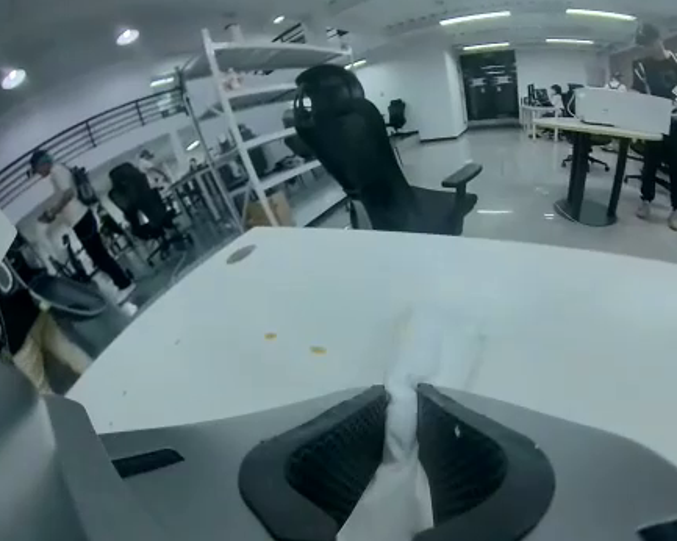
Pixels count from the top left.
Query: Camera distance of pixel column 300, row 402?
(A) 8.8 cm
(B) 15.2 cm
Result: B
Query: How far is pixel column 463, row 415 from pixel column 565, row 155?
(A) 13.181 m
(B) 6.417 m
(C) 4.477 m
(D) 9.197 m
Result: C
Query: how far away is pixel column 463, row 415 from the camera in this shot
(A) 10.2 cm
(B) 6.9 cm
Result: B
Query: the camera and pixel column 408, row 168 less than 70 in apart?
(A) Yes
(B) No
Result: B
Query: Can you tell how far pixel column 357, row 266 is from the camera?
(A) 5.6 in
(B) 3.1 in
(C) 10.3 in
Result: C
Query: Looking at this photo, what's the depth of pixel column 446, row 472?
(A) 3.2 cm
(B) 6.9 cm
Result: B
